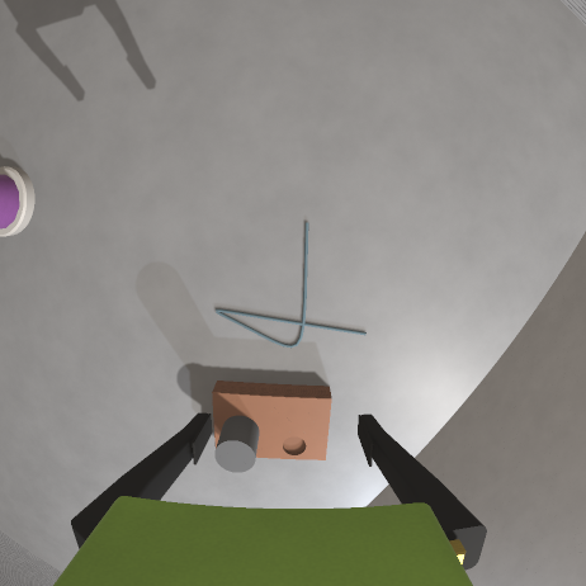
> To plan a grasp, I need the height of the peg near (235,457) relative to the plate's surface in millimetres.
52
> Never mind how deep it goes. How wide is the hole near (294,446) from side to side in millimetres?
28
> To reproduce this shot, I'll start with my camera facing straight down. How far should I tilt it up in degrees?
13
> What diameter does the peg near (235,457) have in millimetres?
45
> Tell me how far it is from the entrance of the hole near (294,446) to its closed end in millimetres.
7
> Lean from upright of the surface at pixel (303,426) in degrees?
90
